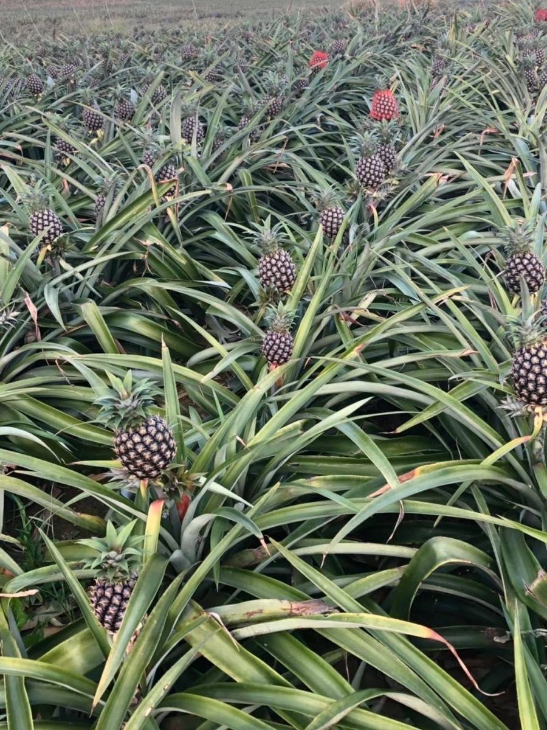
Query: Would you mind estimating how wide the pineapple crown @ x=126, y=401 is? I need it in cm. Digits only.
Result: 13.6
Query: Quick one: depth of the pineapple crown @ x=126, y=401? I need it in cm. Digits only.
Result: 172.2
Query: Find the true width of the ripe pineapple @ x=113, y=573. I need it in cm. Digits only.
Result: 9.6
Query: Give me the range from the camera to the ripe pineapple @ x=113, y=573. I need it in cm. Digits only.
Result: 161.0
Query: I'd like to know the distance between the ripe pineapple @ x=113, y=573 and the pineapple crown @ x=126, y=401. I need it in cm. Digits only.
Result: 33.5
